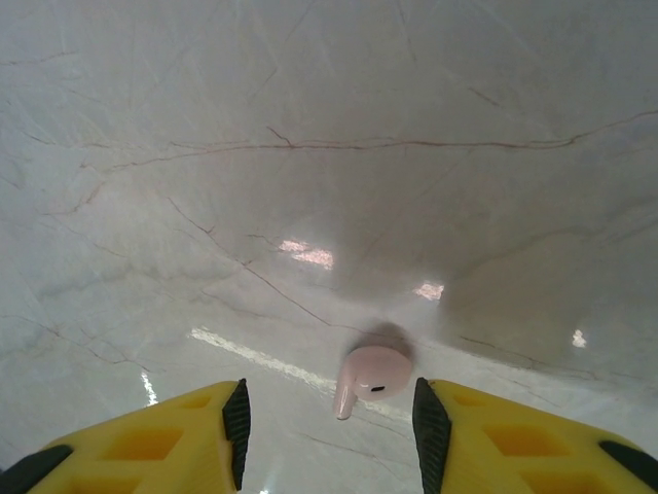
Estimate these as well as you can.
> The pale pinkish earbud width?
0.014 m
> Let me know the depth of the pale pinkish earbud.
0.105 m
